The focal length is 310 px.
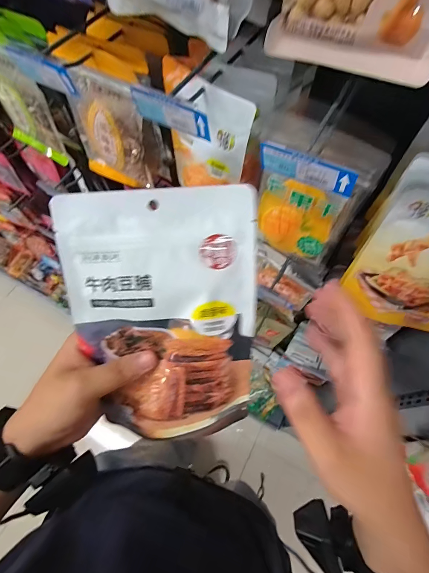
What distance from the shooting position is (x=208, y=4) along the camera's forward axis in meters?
0.284

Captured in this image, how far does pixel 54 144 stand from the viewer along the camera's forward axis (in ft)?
2.050

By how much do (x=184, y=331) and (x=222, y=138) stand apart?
30.0 cm

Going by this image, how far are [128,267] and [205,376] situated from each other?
0.385 ft

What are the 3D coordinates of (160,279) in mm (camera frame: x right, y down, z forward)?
(-44, -6, 249)

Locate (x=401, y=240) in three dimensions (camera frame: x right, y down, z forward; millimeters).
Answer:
(232, -57, 382)

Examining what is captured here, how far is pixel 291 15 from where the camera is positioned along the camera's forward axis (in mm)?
269

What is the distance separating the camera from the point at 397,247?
390 millimetres

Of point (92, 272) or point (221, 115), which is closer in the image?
point (92, 272)

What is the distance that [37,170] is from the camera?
0.904m

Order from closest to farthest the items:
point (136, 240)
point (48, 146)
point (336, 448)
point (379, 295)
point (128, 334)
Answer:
point (336, 448) < point (136, 240) < point (128, 334) < point (379, 295) < point (48, 146)

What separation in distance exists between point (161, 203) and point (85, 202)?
6.0 cm

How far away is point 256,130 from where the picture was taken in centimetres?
47.3

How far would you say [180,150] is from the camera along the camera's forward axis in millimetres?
538

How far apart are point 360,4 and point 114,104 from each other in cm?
38.4

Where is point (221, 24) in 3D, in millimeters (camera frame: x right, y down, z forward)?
(7, -247, 291)

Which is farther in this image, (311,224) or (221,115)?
(311,224)

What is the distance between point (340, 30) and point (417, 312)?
0.379 metres

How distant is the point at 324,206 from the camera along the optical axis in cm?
43.6

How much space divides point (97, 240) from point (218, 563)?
1.477ft

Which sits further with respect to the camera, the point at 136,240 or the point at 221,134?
the point at 221,134

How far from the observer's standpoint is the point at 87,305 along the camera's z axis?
0.867 feet

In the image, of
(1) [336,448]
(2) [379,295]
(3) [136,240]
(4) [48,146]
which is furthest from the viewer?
(4) [48,146]
